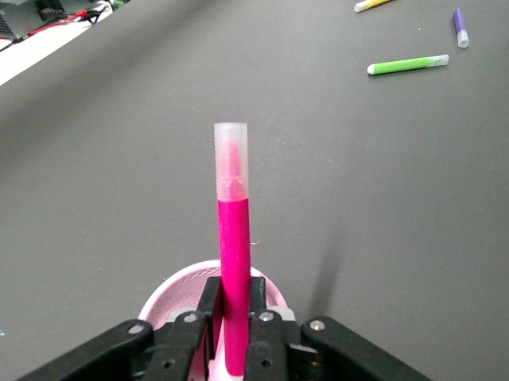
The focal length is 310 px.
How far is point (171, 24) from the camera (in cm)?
66.3
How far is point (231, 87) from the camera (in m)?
0.494
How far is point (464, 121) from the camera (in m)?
0.409
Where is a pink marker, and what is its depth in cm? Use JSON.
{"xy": [234, 262], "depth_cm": 14.9}
